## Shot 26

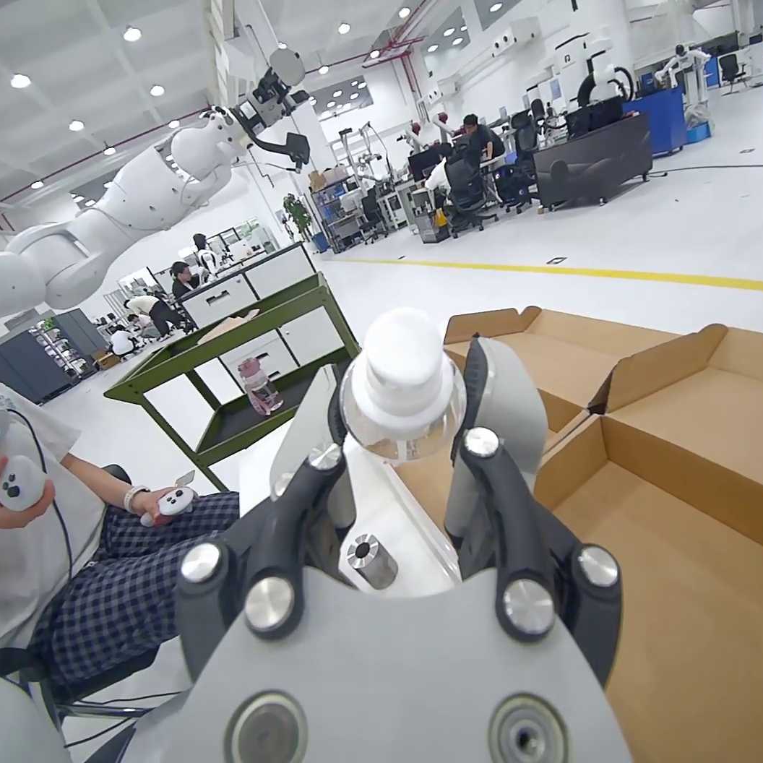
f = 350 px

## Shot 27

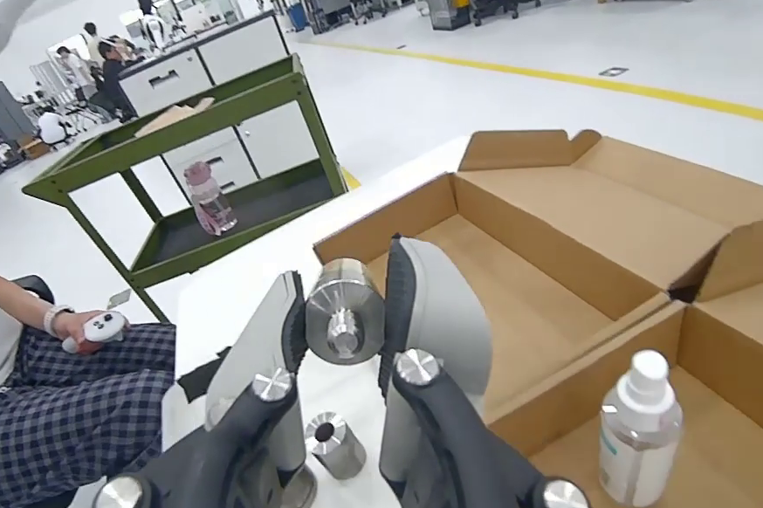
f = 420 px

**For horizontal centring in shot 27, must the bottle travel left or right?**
left

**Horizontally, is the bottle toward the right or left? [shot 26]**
left

